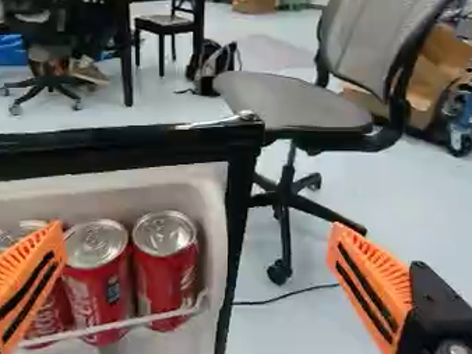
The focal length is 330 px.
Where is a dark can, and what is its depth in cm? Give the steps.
Position in the image: (165, 234)
Edges: (162, 211), (170, 309)
Size in pixels = sqrt((170 - 162)^2 + (309 - 211)^2) = 98 px
True size: about 8.4 cm
Distance from the camera = focal length * true size / size in pixels = 330 * 8.4 / 98 = 28.3 cm
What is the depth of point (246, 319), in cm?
101.0
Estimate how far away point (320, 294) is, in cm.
109.9
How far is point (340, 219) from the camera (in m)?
1.303
